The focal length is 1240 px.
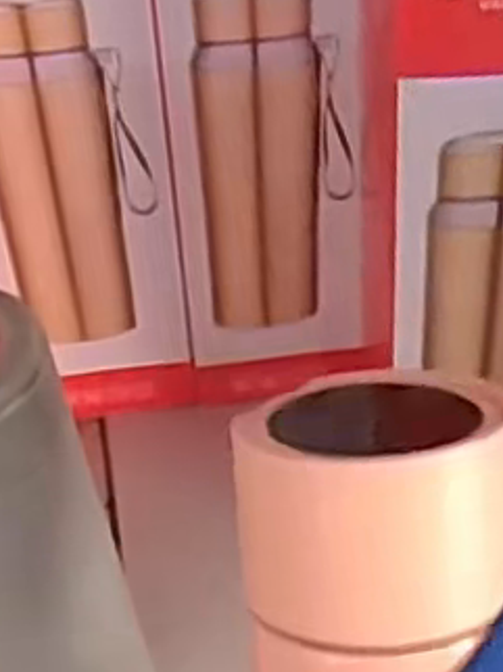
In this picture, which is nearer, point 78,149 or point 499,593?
point 499,593

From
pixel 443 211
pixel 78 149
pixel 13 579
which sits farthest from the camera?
pixel 78 149

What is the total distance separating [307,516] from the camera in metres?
0.262

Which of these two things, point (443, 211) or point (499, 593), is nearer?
point (499, 593)

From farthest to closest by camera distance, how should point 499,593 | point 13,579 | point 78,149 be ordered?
1. point 78,149
2. point 13,579
3. point 499,593

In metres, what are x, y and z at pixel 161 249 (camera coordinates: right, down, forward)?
(-0.040, -0.038, 0.565)

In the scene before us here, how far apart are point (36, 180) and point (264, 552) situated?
0.990 feet

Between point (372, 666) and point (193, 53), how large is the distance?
304mm

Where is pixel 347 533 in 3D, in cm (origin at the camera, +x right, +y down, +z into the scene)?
(2.1, 4.2, 26.2)

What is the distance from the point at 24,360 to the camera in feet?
1.215

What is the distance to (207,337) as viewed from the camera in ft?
1.987

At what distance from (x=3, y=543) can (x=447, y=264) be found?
7.75 inches

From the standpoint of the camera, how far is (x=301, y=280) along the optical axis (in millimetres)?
588

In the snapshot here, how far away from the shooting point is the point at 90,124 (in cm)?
51.6

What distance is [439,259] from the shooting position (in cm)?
47.1

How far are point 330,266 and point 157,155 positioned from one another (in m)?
0.102

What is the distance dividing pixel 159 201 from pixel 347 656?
0.319 meters

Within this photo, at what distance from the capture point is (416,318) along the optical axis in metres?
0.489

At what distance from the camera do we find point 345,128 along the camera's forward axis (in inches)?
20.88

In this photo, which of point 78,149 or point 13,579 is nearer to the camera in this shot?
point 13,579

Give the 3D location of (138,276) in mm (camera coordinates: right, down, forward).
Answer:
(-51, -27, 575)

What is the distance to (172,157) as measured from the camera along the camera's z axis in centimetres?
53.3
